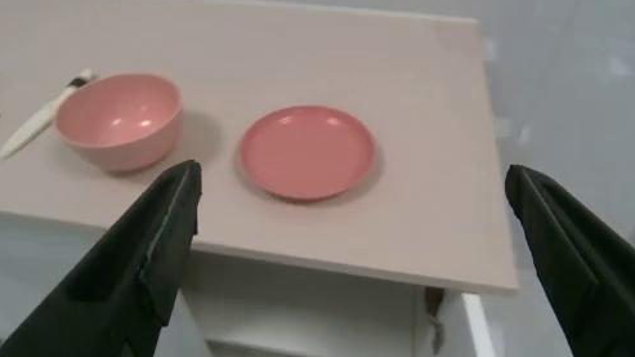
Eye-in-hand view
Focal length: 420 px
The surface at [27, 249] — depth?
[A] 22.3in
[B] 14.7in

[A]

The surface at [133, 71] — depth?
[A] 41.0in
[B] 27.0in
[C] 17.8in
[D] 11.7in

[B]

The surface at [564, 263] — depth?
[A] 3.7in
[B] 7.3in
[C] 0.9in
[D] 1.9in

[A]

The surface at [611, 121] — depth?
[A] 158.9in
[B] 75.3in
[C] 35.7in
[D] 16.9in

[C]

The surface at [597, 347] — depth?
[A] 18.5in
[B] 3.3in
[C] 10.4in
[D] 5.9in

[B]

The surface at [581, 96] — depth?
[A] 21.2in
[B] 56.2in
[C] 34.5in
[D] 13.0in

[C]

